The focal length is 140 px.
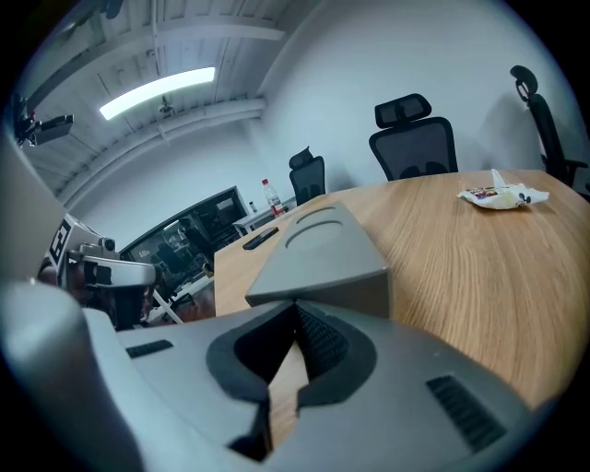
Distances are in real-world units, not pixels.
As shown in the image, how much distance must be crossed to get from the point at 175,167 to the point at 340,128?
103.07 inches

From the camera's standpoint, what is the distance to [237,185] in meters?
2.428

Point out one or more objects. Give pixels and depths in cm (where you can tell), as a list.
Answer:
- grey box [323, 241]: 15.8 cm
- wooden counter [480, 266]

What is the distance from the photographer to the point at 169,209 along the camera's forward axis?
6.165 feet

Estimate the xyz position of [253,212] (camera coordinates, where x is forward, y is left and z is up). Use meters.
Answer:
(2.458, 0.750, 0.386)

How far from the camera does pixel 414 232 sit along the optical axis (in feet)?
0.631

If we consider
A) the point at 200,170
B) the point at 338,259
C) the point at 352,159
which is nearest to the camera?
the point at 338,259

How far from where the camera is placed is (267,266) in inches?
5.99

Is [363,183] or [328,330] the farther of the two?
[363,183]

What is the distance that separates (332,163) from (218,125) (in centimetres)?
229.5

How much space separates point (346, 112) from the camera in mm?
1129

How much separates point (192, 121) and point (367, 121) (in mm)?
2222

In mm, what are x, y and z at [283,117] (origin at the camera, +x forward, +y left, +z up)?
(1734, 177, 1745)

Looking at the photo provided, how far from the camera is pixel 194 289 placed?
2102mm

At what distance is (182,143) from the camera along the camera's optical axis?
181.0 cm

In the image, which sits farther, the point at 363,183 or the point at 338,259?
the point at 363,183

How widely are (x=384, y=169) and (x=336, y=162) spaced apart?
0.944 m

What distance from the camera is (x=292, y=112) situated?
157.8cm
